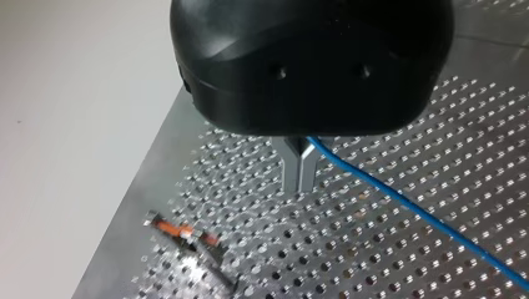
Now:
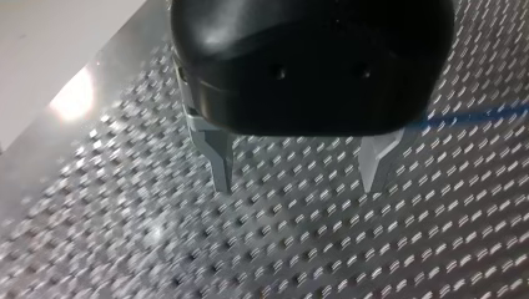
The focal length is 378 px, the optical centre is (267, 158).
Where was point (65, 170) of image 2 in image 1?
out of view
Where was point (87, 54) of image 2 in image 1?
[96, 229]
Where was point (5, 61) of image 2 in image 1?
[15, 252]
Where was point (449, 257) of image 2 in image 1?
out of view
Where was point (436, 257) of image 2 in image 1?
out of view
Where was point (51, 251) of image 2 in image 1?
out of view
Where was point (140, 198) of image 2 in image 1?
out of view
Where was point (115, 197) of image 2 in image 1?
out of view
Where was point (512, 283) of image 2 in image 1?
out of view
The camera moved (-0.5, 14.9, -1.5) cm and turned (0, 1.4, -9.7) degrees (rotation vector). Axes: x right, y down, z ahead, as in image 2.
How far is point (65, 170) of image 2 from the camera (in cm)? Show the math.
Match in image 1: out of view, so can't triangulate
Estimated depth ≈ 31.9 cm
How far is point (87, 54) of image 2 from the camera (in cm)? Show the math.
Match in image 1: (96, 229)
Lens distortion: small
With the camera's turn undone = (96, 229) rotated by (0, -1.4, 9.7) degrees = (75, 199)
Shift in y = 199 − 54 = 145 px
Pixels from centre = 199 − 158 = 41 px
Depth = (focal length × move down − pixels from centre × move ahead) / shift = (378 × 14.9 − 41 × (-1.5)) / 145 = (5632.2 − (-61.5)) / 145 = 5693.7 / 145 = 39.3 cm
